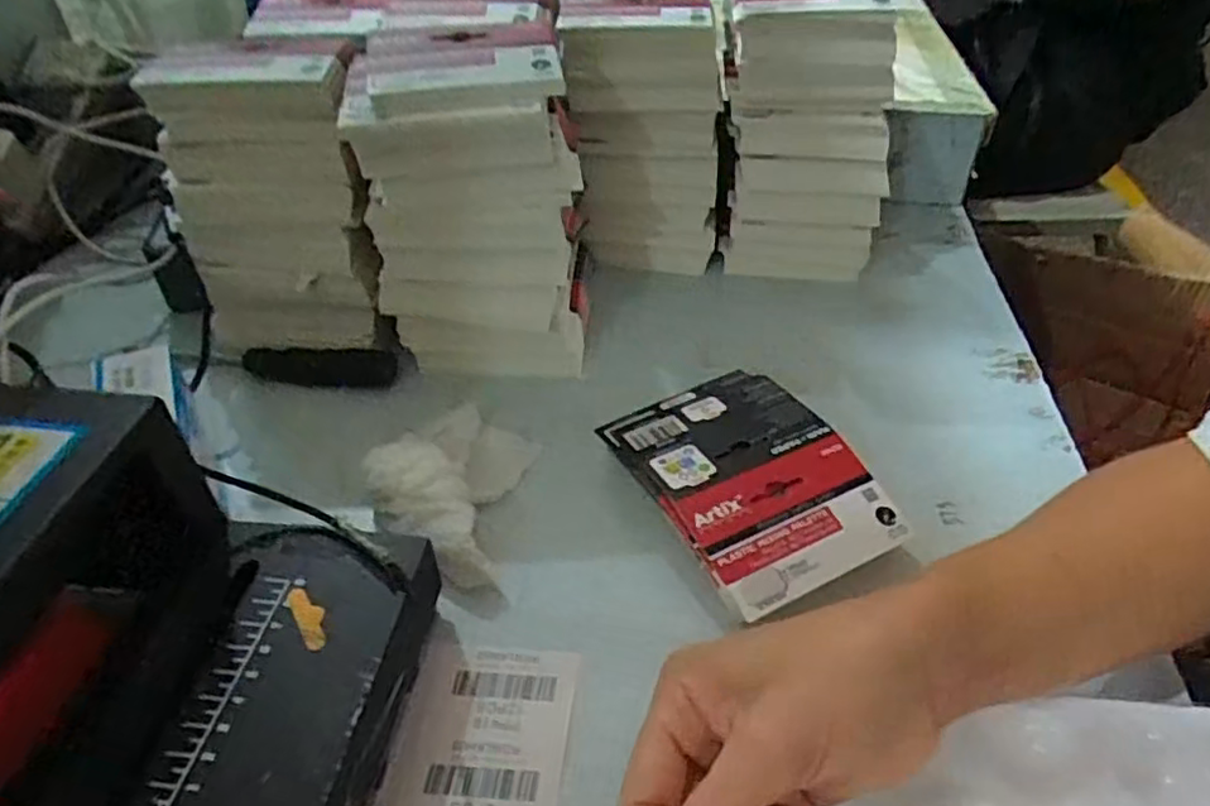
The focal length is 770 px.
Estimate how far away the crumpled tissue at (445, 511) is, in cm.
39.7
